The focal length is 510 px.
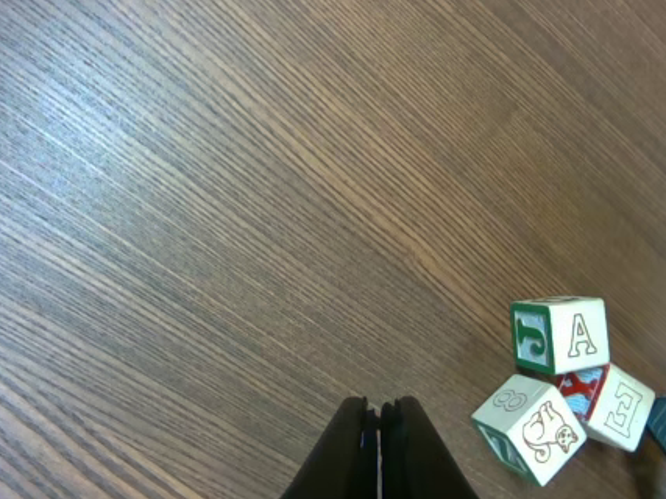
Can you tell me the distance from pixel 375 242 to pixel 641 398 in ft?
0.458

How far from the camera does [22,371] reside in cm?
18.5

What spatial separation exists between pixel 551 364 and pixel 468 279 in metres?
0.051

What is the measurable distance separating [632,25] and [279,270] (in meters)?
0.241

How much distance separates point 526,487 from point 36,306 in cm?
21.9

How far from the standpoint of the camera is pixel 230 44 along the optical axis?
210 mm

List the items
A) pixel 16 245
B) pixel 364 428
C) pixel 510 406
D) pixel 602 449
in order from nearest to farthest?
pixel 364 428 < pixel 16 245 < pixel 510 406 < pixel 602 449

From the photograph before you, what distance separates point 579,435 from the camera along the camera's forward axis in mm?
204

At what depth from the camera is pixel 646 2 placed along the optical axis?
271mm

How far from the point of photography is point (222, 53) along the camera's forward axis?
208mm

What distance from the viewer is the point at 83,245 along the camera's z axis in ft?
0.629

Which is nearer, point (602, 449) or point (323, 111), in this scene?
point (323, 111)

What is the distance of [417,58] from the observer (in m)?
0.231

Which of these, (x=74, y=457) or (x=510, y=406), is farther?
(x=510, y=406)

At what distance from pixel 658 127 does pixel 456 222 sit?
14.5 cm

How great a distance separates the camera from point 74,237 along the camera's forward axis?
0.191 metres

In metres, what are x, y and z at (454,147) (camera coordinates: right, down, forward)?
(0.057, -0.048, 0.233)

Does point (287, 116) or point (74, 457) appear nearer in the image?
point (74, 457)

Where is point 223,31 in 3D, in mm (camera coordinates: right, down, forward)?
(-44, -88, 209)

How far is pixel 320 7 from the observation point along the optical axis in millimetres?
221

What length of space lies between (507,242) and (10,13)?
21.9 cm

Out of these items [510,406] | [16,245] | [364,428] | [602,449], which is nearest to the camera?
[364,428]

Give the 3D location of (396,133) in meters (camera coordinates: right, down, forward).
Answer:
(0.029, -0.052, 0.226)
